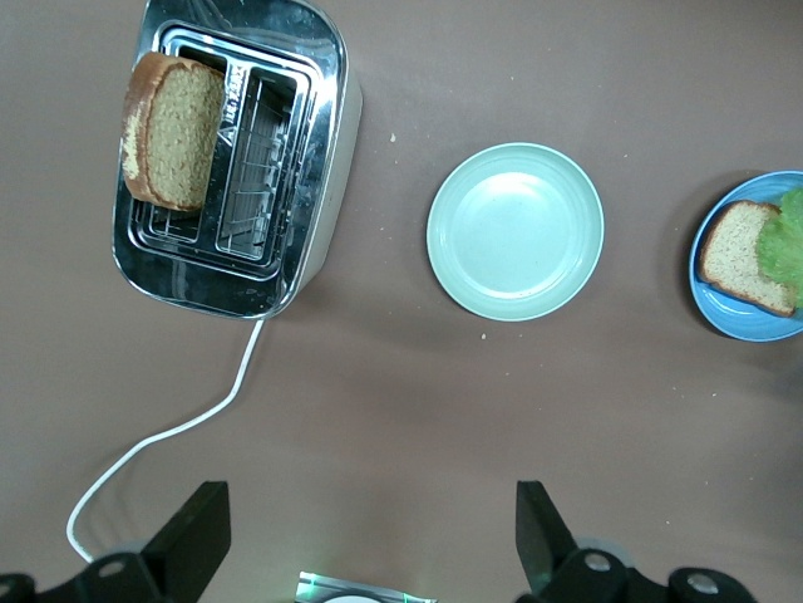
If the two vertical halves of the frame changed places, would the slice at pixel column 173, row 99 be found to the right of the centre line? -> Yes.
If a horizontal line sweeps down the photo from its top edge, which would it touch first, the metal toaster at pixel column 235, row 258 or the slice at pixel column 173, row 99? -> The slice.
